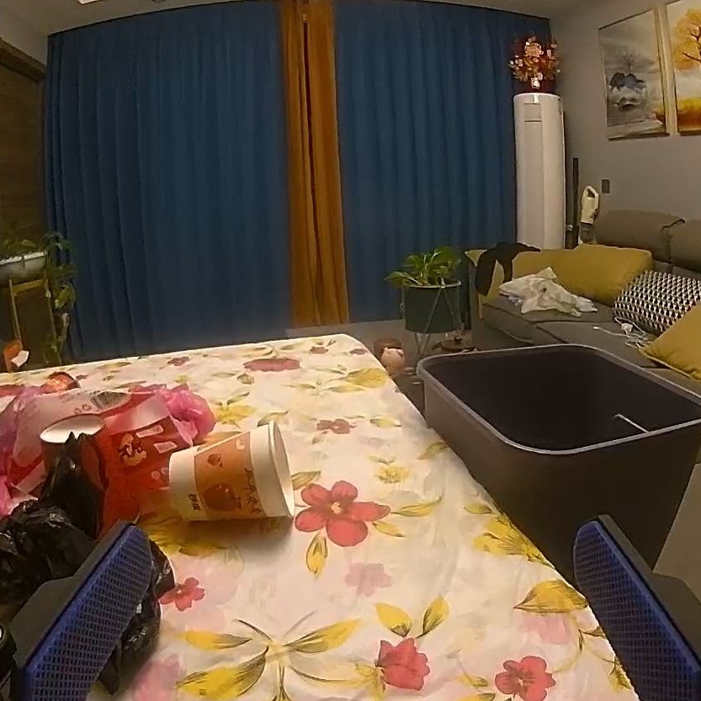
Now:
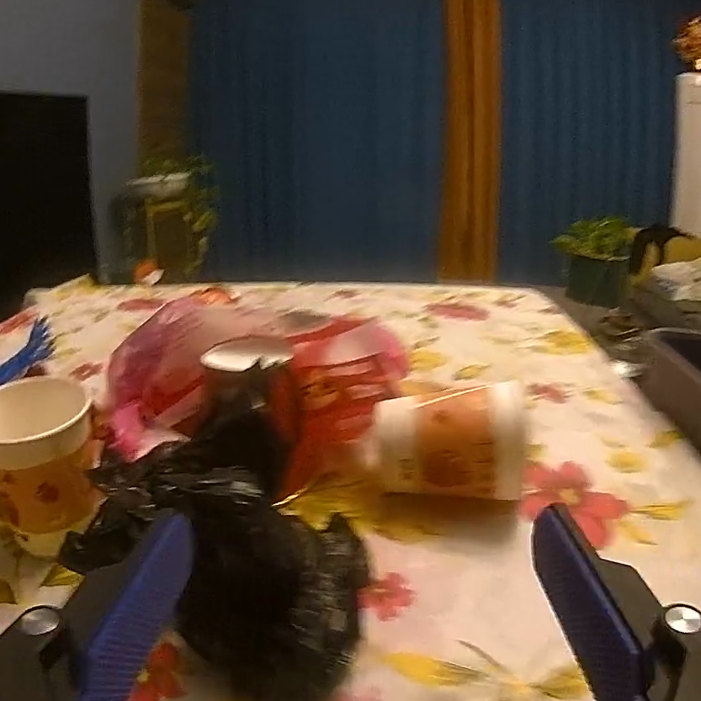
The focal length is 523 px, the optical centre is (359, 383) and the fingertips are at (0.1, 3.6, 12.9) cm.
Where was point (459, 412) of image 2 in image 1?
[224, 454]
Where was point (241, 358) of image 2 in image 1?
[65, 433]
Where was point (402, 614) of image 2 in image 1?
[195, 605]
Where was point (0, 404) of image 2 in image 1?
out of view
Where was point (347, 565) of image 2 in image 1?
[155, 576]
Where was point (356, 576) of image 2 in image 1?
[161, 582]
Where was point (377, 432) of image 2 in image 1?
[171, 477]
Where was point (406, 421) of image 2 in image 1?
[189, 466]
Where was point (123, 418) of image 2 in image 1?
out of view
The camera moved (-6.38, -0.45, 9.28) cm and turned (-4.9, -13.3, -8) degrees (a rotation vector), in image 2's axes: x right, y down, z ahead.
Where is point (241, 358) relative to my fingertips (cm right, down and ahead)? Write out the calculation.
Match in image 1: (65, 433)
Lens distortion: too large to triangulate
Estimated depth ~ 26.8 cm
Right of the camera = (x - centre x) * depth / focal length = (241 - 359) * 26.8 / 523 = -6.0 cm
Down from the camera = (y - centre y) * depth / focal length = (358 - 383) * 26.8 / 523 = -1.3 cm
From the fingertips = (right, down, depth) - fingertips = (-6.0, -1.3, 26.8) - (0.1, 3.6, 12.9) = (-6.1, -4.9, 13.9) cm
Between the fingers? no
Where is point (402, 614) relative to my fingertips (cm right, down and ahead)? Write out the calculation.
Match in image 1: (195, 605)
Lens distortion: too large to triangulate
Estimated depth ~ 21.2 cm
Right of the camera ~ 1.9 cm
Down from the camera ~ 10.1 cm
From the fingertips = (right, down, depth) - fingertips = (1.9, 10.1, 21.2) - (0.1, 3.6, 12.9) = (1.8, 6.5, 8.3) cm
Between the fingers? no
